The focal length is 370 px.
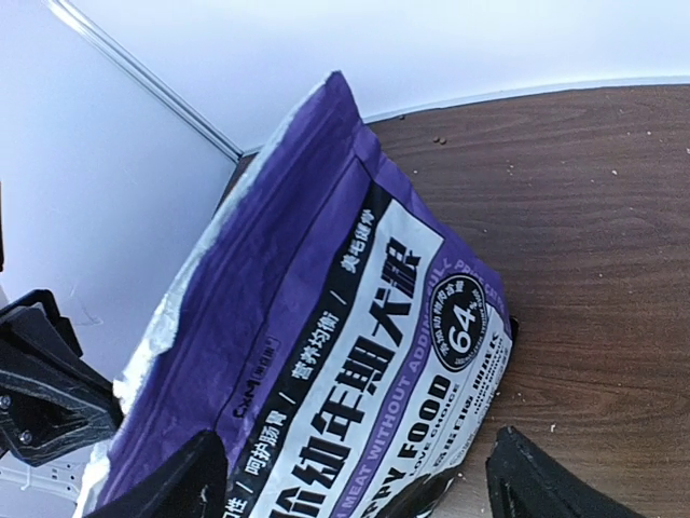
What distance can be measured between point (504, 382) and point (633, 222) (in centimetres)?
22.6

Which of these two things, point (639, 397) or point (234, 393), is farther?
point (639, 397)

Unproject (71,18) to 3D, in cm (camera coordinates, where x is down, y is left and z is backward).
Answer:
(-51.0, 59.9, -50.7)

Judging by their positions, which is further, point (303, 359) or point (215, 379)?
point (303, 359)

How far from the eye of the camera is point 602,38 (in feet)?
1.183

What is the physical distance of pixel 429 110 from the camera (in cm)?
57.1

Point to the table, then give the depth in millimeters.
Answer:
(437, 139), 530 millimeters

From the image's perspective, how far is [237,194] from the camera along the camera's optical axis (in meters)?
0.126

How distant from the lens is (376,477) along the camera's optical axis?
0.181m

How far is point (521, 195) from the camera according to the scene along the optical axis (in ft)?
1.352

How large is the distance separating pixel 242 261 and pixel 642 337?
0.356 m

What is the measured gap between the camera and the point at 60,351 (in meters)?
0.119

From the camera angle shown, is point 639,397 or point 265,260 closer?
point 265,260

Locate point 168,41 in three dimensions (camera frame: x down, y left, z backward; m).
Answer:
(-0.433, 0.367, -0.587)

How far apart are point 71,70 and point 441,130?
750mm

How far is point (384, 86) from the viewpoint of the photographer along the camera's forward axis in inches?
23.18

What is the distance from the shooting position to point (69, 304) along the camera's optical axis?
573 mm

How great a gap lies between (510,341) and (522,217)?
166 millimetres
